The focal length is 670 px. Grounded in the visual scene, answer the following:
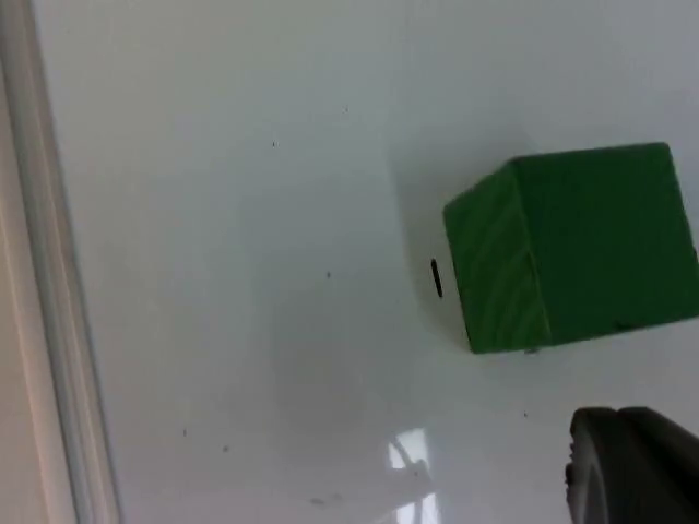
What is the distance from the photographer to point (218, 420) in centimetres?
19.8

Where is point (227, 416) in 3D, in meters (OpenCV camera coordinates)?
(-0.037, 0.042, 0.199)

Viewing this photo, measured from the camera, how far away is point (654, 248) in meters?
0.181

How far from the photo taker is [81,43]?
0.695ft

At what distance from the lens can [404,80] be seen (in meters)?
0.238

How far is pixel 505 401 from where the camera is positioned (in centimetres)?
22.3

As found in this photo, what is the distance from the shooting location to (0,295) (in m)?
0.191

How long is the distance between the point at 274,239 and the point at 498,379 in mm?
87

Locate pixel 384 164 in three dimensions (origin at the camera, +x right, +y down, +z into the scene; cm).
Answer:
(1.1, -3.8, 23.0)

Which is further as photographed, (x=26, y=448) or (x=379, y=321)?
(x=379, y=321)

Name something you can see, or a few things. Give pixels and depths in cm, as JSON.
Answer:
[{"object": "green cube", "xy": [573, 248], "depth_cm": 17.6}]

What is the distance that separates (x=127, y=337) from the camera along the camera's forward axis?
197 millimetres

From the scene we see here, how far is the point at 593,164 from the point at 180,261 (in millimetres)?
123

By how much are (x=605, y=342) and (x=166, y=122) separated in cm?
16.6

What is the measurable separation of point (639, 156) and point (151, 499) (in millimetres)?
166

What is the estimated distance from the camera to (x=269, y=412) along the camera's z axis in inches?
7.98

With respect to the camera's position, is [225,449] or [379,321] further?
[379,321]
